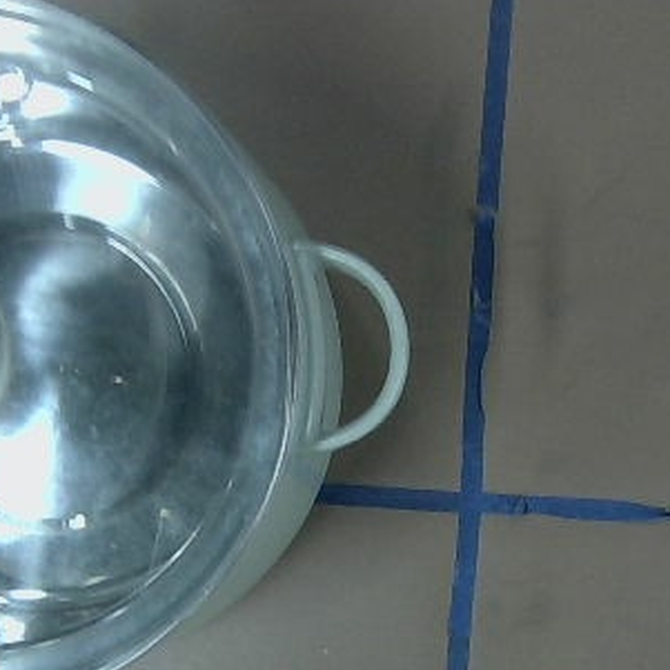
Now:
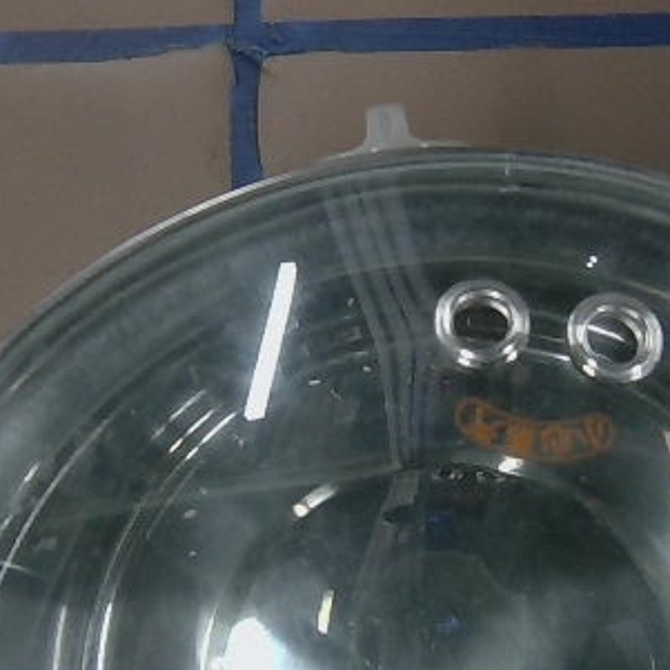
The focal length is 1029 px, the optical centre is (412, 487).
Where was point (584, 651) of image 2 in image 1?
[130, 349]
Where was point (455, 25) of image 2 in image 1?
out of view
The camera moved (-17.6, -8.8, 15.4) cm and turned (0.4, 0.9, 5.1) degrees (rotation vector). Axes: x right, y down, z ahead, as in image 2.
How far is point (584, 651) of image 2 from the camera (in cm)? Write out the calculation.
Match in image 1: (130, 349)
Lens distortion: small
With the camera's turn undone = (130, 349) rotated by (-0.4, -0.9, -5.1) degrees = (102, 382)
Disparity in x = 102 − 584 = -482 px
Pixels from centre = 102 − 412 = -310 px
Depth = (focal length × move right − pixels from centre × move ahead) ÷ disparity = (1029 × (-17.6) − (-310) × 15.4) ÷ (-482) = (-18110.4 − (-4774)) ÷ (-482) = -13336.4 ÷ (-482) = 27.7 cm
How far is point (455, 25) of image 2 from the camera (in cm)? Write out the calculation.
Match in image 1: out of view, so can't triangulate
Depth by eye ≈ 31.0 cm
